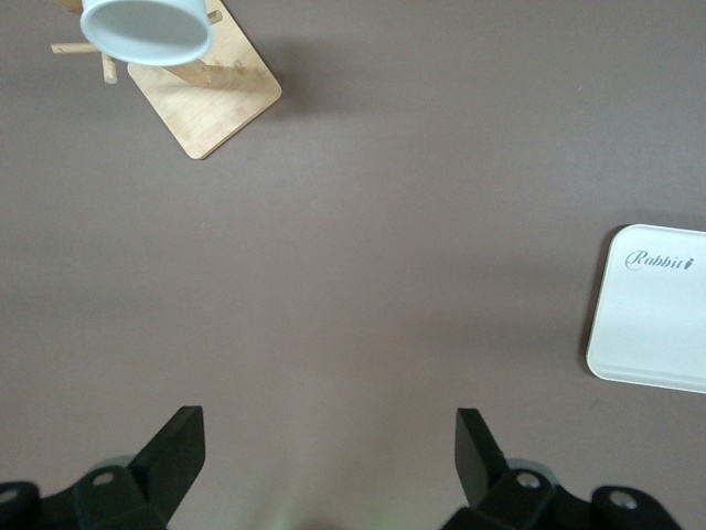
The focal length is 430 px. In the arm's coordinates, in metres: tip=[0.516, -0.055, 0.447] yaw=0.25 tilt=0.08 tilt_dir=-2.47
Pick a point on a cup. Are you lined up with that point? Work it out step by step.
Cup: at (147, 28)
Where the gripper would land: (373, 274)
Gap right in the picture ≈ -0.166 m
Gap up in the picture ≈ 0.232 m
Picture right, in the arm's axes = (cos(yaw), sin(yaw)) = (cos(0.25), sin(0.25)) = (0.969, 0.247)
Picture up, in the arm's axes = (-sin(yaw), cos(yaw)) = (-0.247, 0.969)
Move = gap right · picture right + gap up · picture up = -0.166 · (0.969, 0.247) + 0.232 · (-0.247, 0.969) = (-0.218, 0.184) m
Goal = tip + move = (0.516, -0.055) + (-0.218, 0.184) = (0.298, 0.129) m
Length of the move = √((-0.218)² + 0.184²) = 0.285 m
Lined up (within 0.02 m)? 0.285 ≥ 0.02, so no
